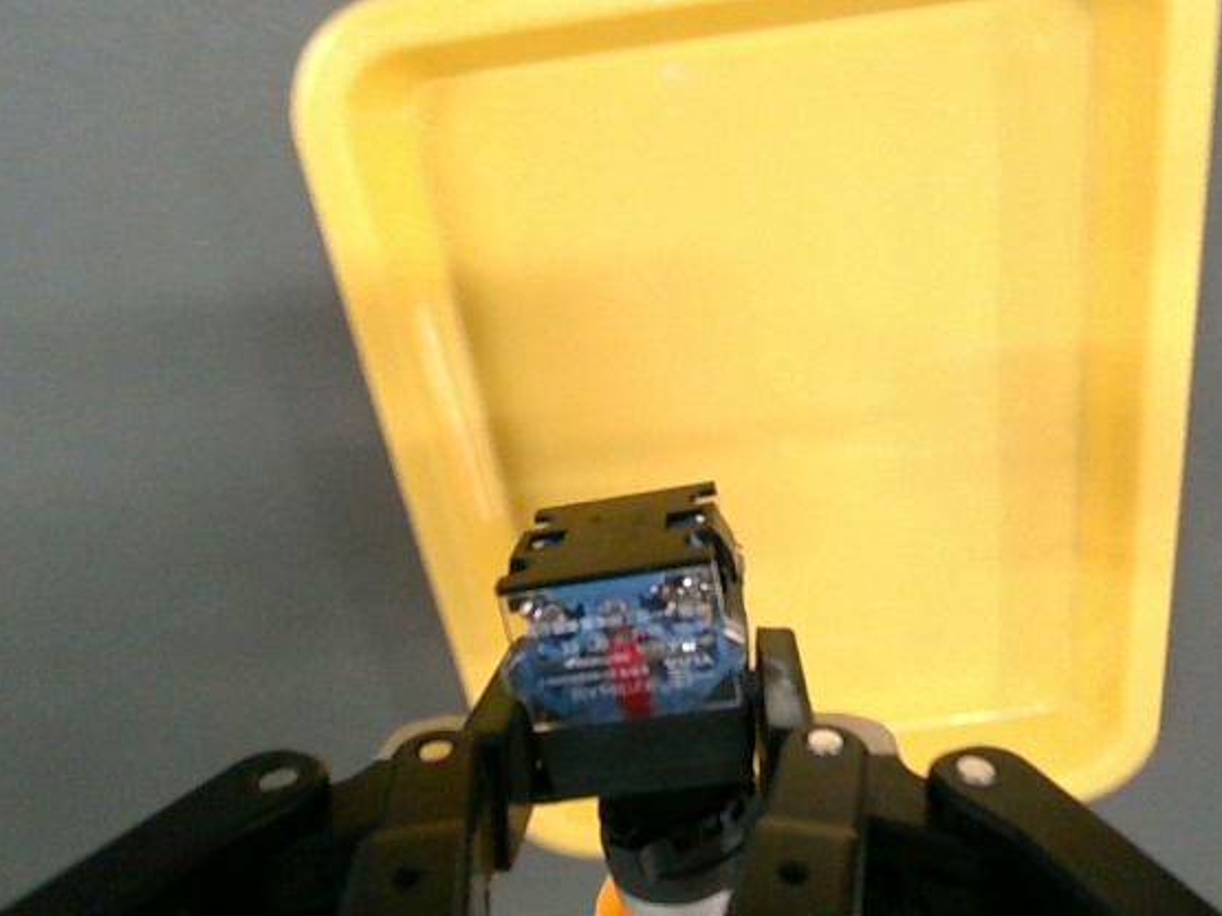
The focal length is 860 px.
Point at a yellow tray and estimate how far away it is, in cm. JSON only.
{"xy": [813, 221], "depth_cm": 28.5}
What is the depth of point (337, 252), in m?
0.259
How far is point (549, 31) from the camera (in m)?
0.246
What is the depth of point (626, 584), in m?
0.122
